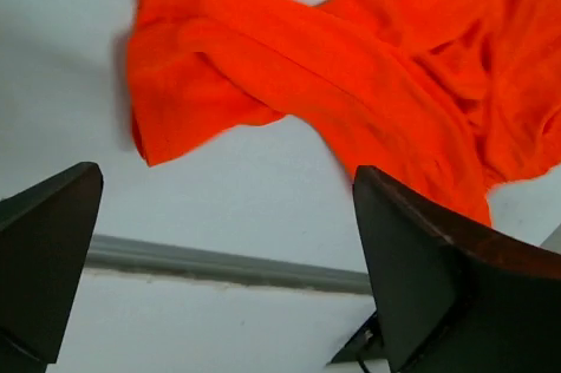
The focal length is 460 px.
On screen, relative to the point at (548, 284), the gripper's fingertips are higher.
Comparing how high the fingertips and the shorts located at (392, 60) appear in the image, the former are lower.
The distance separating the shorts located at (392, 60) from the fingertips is 0.227 metres.
